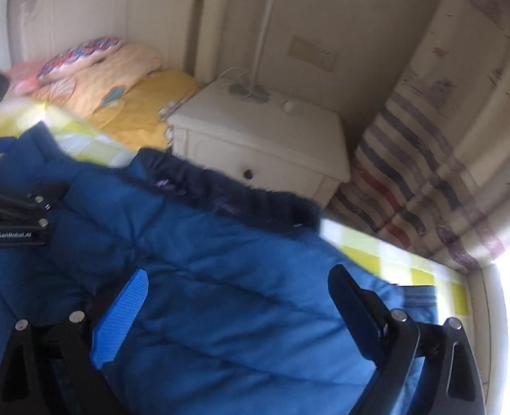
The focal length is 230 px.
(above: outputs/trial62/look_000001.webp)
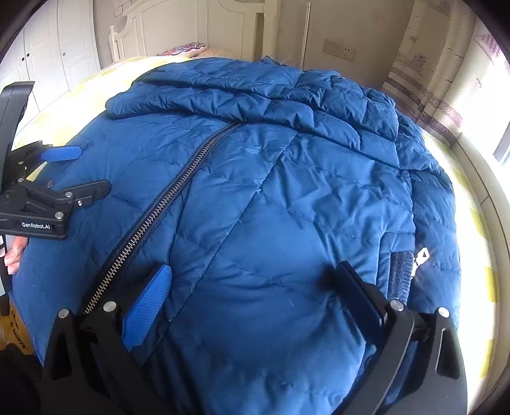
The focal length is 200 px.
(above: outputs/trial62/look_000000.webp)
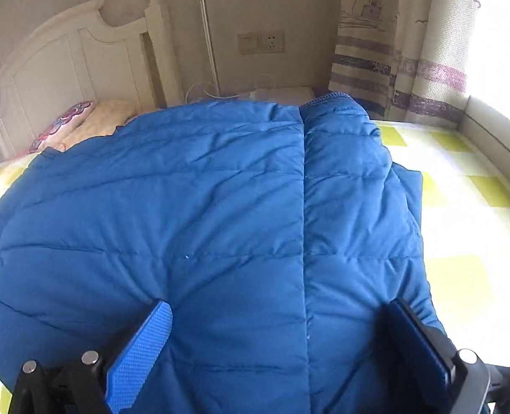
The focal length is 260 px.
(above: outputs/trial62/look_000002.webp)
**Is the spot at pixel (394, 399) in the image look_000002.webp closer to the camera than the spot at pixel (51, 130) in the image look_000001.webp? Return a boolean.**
true

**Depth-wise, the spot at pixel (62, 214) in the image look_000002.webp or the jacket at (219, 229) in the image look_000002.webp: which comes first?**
the jacket at (219, 229) in the image look_000002.webp

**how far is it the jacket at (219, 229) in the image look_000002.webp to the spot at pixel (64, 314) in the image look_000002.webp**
10.2 centimeters

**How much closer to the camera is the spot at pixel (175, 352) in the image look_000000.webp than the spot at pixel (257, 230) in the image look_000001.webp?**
7.5 centimeters

